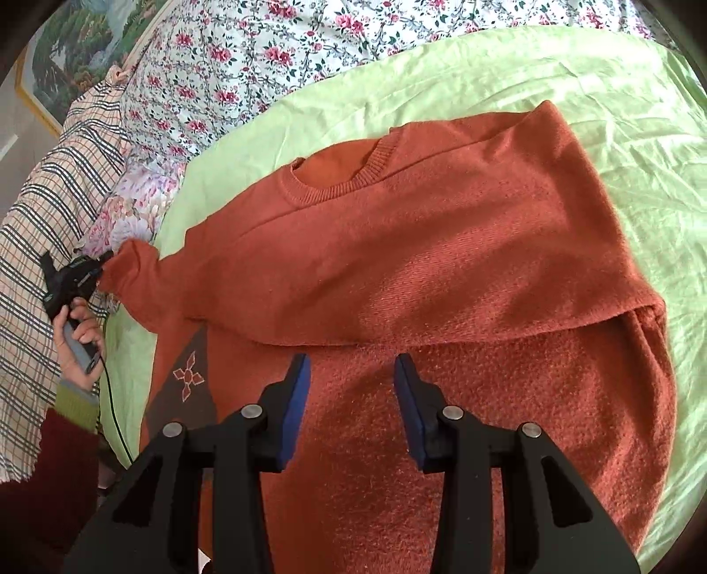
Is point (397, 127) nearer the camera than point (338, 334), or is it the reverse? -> point (338, 334)
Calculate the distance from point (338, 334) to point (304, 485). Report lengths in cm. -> 9.8 cm
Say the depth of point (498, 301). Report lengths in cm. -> 12.1 cm
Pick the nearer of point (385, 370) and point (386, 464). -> point (386, 464)
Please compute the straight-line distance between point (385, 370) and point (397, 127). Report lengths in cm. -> 24.6 cm
